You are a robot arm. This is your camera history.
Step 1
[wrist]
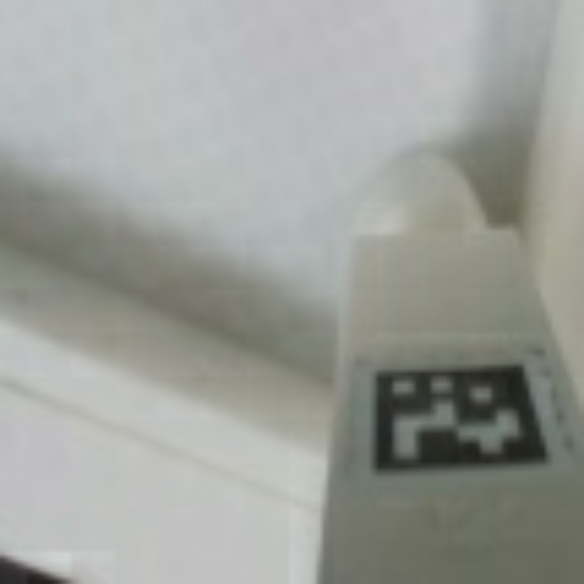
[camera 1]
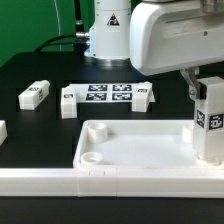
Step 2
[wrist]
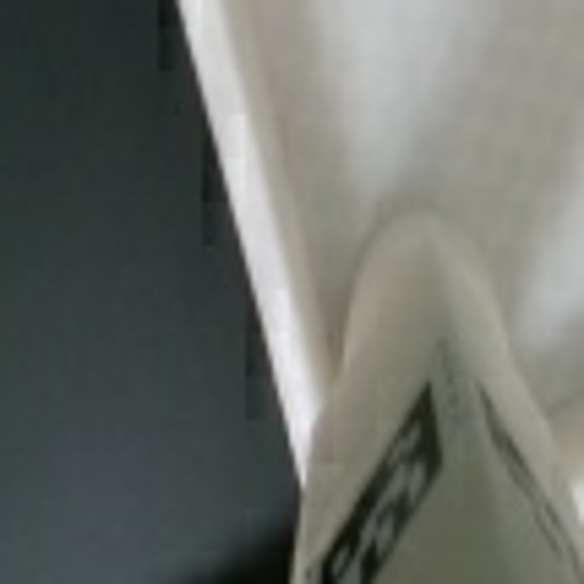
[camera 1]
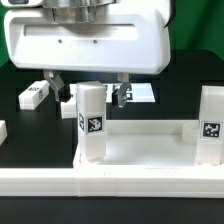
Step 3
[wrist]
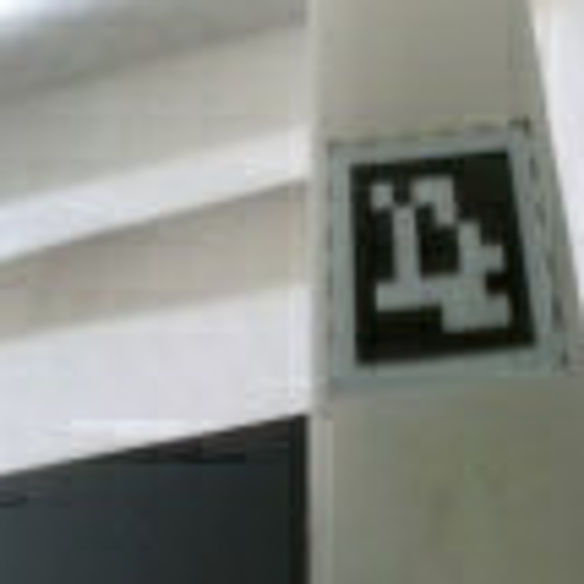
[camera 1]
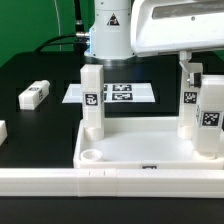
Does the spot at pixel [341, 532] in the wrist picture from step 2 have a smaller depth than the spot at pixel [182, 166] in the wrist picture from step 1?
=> Yes.
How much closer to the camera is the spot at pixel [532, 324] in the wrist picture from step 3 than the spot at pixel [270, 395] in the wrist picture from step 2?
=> 107mm.
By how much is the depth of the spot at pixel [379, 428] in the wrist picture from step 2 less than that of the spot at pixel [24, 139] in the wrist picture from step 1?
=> 83mm.
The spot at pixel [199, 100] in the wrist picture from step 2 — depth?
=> 187mm.
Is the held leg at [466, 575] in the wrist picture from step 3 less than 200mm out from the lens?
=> Yes.
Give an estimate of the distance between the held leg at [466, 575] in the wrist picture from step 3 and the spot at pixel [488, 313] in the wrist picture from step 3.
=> 18mm.
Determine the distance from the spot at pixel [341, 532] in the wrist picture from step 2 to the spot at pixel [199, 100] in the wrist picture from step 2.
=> 88mm.
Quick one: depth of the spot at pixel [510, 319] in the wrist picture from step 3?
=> 88mm.
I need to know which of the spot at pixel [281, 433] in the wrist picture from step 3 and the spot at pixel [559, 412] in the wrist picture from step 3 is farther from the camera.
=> The spot at pixel [281, 433] in the wrist picture from step 3.
